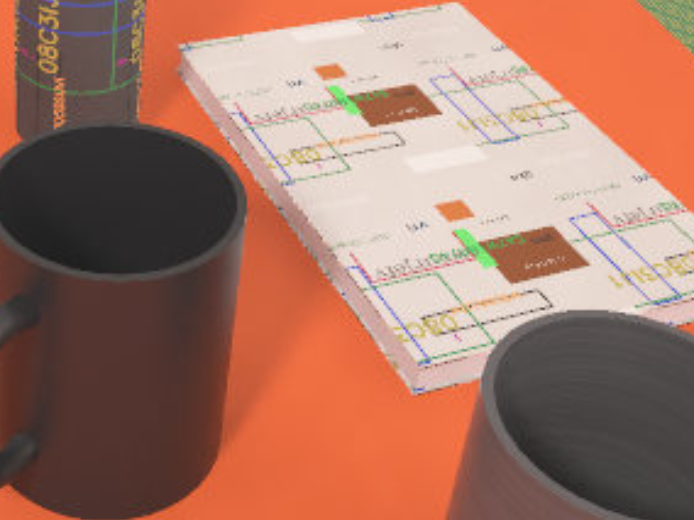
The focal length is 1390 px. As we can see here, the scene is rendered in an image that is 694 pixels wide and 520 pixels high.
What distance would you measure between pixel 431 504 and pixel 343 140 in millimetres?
184

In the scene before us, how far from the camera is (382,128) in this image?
599mm

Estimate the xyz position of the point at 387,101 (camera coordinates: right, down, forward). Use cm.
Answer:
(1.8, -7.0, 61.6)

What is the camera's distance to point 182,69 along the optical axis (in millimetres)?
635

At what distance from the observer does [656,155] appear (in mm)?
636

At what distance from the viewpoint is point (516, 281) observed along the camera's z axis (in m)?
0.530

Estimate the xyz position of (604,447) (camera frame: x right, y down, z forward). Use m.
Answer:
(0.073, 0.053, 0.415)

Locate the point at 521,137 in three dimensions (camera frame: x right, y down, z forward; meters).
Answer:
(0.074, -0.053, 0.607)

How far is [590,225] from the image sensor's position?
0.564 metres

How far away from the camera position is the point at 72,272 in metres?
0.372

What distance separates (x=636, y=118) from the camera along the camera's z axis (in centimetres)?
65.8

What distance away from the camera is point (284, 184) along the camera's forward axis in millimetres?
558

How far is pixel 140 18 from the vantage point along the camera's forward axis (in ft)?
1.792
